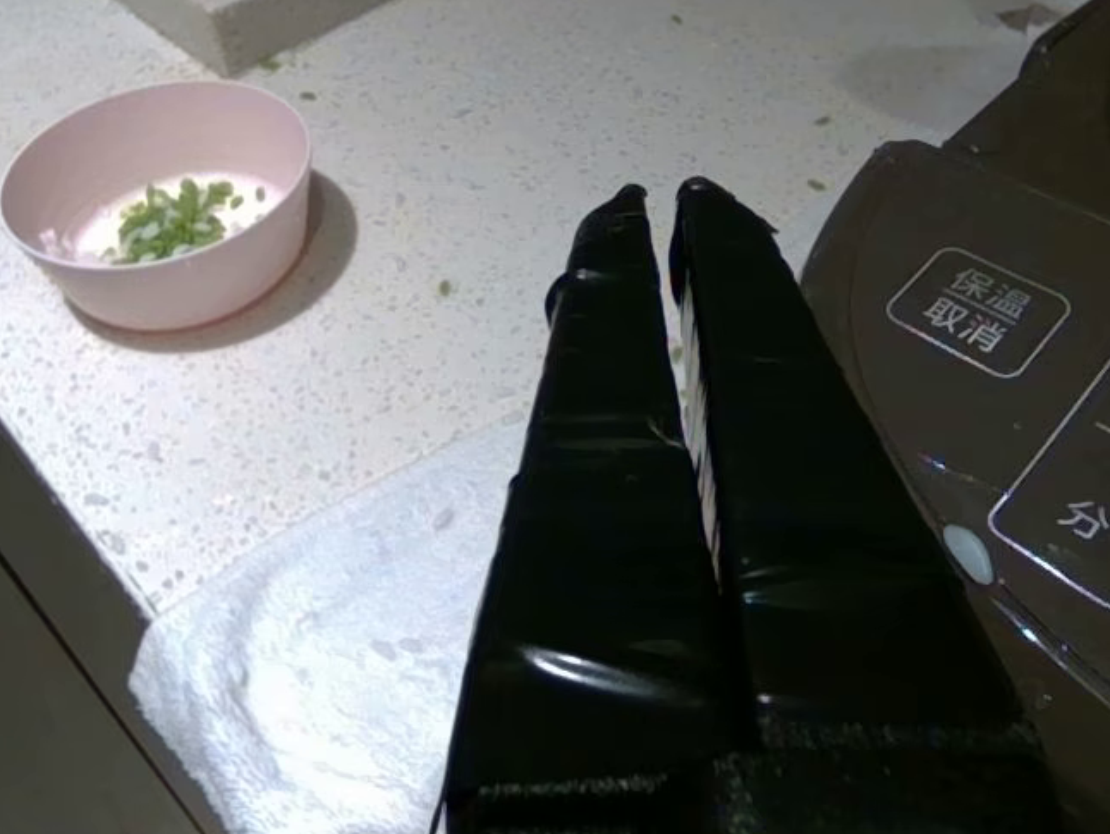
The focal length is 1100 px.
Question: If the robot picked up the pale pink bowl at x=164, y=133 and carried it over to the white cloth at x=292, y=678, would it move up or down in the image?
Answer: down

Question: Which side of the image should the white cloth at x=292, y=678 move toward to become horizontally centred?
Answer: right

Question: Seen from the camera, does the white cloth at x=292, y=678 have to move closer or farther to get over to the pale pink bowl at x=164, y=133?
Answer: farther

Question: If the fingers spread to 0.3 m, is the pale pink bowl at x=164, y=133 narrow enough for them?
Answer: Yes

